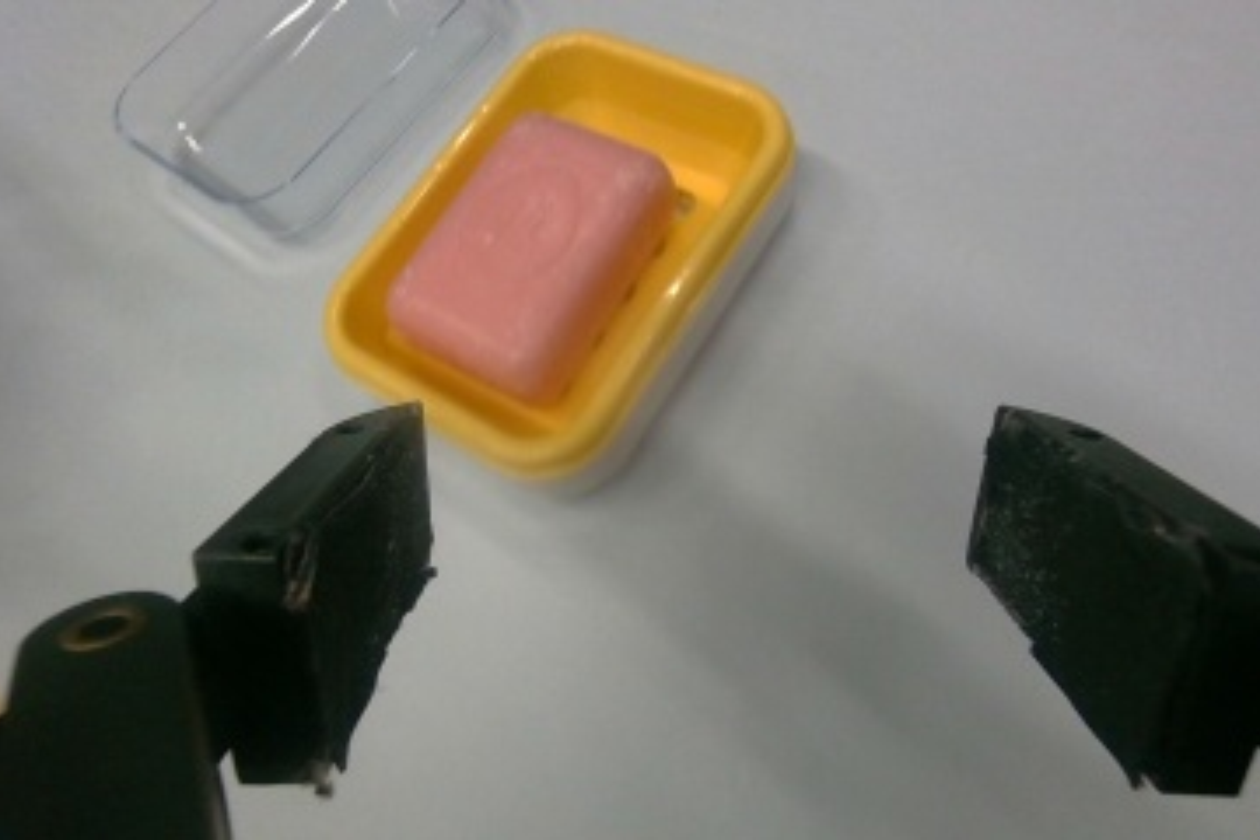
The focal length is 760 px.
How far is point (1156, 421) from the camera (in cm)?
19.8
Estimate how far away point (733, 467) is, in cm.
21.3
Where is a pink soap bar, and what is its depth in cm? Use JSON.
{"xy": [537, 253], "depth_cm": 20.1}
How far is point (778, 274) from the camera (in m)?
0.233
